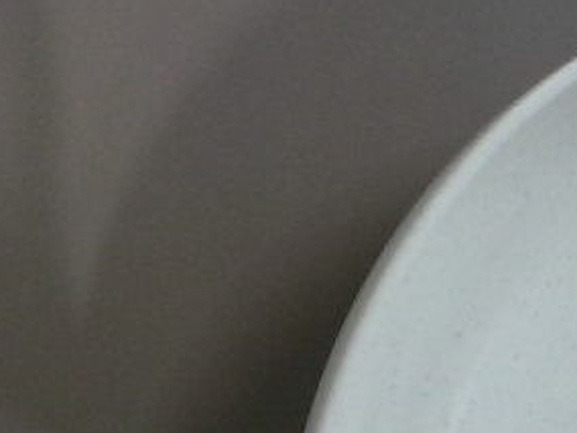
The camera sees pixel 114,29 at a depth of 17 cm.
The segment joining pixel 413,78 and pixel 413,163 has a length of 2 cm.
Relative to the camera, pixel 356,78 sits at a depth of 19 cm.
